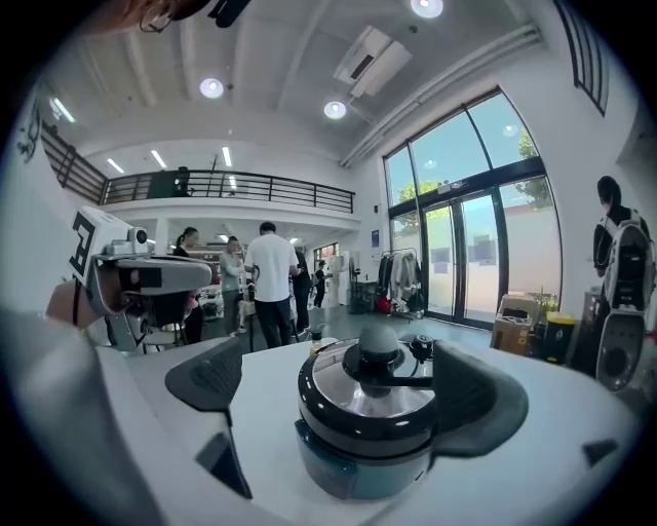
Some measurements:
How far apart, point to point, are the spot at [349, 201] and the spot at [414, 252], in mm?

3090mm

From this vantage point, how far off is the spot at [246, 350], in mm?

1998mm

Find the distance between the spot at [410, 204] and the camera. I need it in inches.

141.0in

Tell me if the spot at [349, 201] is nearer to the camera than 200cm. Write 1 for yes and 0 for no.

0

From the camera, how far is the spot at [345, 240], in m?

5.871m

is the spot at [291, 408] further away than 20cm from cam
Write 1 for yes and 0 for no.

1

